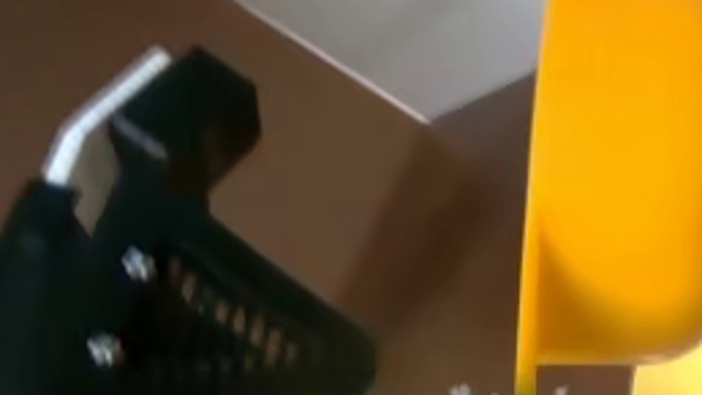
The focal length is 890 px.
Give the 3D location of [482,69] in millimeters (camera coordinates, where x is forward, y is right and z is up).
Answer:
(953, 145, 139)

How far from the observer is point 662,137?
0.096 m

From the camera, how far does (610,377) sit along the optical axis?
20.04 inches

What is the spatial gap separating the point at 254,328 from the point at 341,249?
0.847m

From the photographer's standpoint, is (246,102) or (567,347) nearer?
(567,347)

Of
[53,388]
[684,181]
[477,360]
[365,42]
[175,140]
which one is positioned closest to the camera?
[684,181]

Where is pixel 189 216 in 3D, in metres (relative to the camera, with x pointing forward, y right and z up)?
(0.241, -0.040, -0.004)

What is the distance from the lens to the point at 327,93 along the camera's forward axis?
1.126 meters

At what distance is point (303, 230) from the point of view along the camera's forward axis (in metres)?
1.078

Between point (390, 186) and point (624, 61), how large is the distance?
1.027 m

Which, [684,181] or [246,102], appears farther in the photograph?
[246,102]

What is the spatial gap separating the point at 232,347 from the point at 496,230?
0.551 m

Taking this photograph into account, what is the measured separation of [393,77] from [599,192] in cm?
100.4

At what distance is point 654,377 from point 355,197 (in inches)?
30.56

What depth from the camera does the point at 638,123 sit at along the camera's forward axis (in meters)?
0.096

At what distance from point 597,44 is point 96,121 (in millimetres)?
223

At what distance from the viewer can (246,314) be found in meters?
0.239

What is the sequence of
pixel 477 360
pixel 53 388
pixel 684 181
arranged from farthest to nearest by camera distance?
pixel 477 360
pixel 53 388
pixel 684 181

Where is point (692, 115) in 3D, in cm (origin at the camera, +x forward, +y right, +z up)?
(9.6, 3.9, 0.9)

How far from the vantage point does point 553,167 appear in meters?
0.097

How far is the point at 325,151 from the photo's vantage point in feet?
3.634

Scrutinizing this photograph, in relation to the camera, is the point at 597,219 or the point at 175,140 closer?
the point at 597,219

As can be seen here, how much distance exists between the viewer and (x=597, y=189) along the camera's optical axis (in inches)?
3.80
